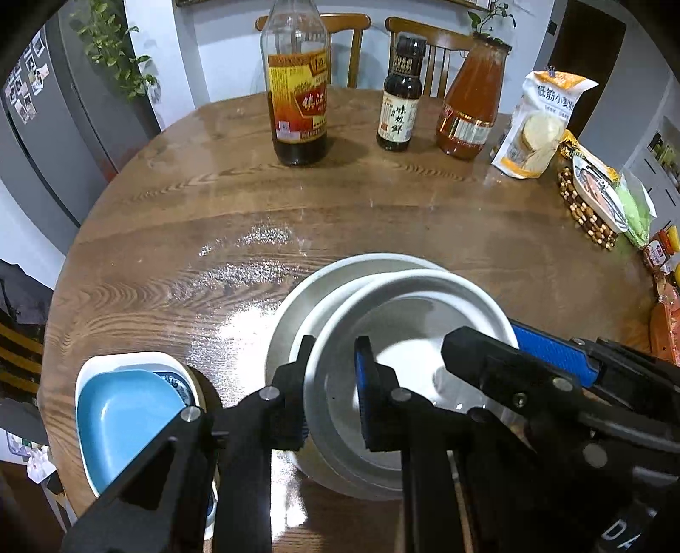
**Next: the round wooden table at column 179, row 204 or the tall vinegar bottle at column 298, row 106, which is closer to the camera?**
the tall vinegar bottle

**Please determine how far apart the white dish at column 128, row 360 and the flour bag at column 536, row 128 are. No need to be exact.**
20 in

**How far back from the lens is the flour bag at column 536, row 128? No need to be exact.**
9 in

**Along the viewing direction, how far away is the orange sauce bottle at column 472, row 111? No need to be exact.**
9 in

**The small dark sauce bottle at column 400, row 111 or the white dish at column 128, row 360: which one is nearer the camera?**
the white dish

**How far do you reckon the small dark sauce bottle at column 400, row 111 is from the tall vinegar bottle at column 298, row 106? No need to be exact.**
5 in

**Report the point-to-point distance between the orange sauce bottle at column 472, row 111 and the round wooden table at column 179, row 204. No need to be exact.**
14 in

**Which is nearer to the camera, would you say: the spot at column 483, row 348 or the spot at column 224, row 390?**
the spot at column 483, row 348

